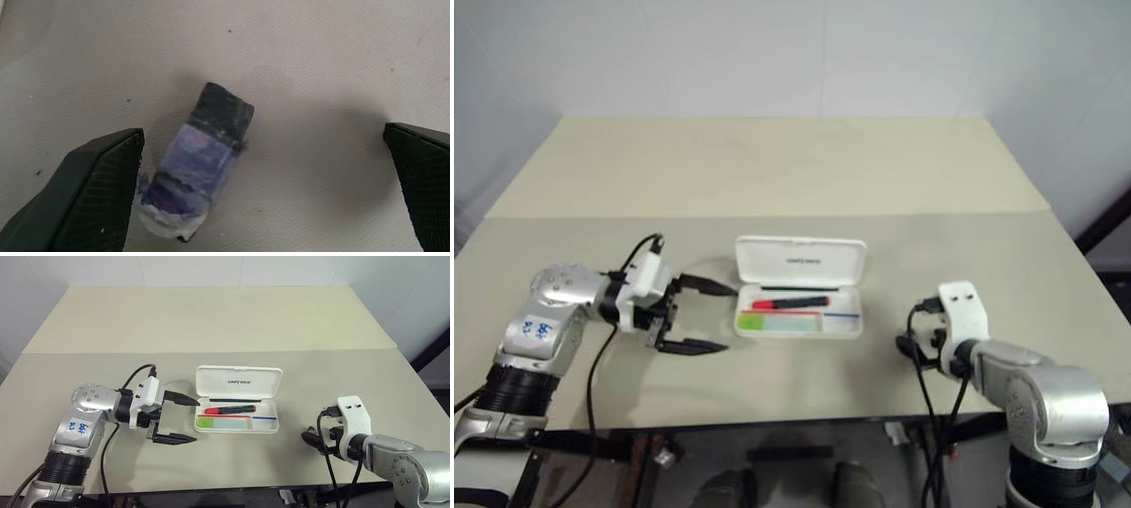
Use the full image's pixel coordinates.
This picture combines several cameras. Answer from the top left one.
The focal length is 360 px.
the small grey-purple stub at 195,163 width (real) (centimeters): 1.7
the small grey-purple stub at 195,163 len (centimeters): 4.0
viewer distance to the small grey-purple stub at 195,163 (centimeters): 8.7
